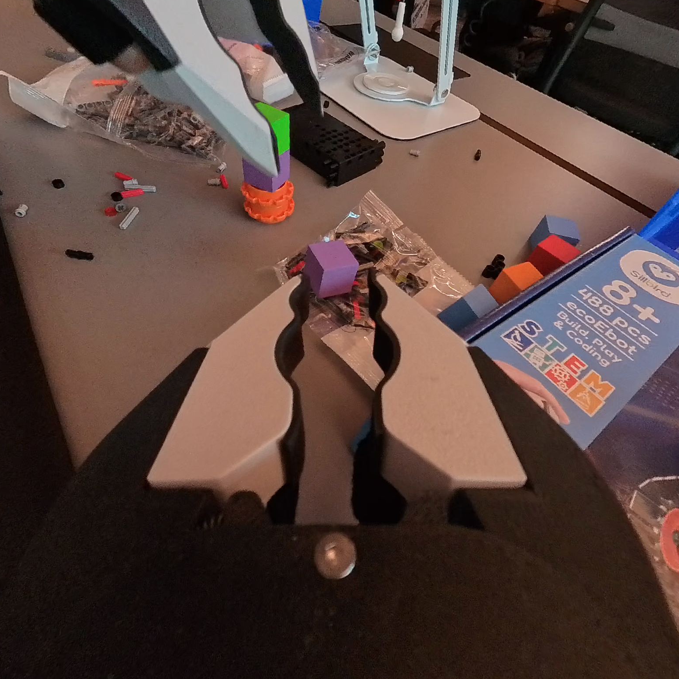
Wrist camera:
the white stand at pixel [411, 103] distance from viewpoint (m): 0.429
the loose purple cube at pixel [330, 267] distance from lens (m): 0.211
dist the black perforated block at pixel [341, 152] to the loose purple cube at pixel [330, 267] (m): 0.160
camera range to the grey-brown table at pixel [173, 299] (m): 0.230
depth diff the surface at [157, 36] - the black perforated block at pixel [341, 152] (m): -0.197
